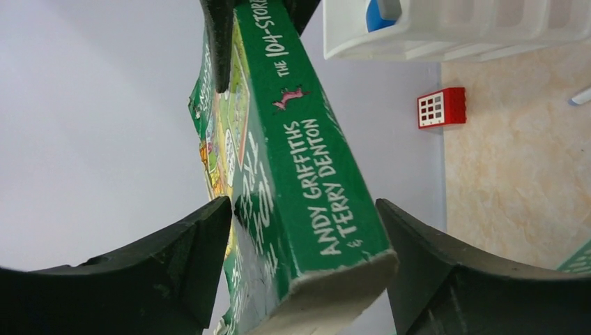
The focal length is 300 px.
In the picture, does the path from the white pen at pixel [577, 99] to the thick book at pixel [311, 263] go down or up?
Down

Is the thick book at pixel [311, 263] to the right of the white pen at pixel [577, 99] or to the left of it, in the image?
Left

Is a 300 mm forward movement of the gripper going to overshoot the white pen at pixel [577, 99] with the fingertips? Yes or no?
Yes

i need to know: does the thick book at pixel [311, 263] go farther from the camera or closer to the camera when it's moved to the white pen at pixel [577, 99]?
Farther

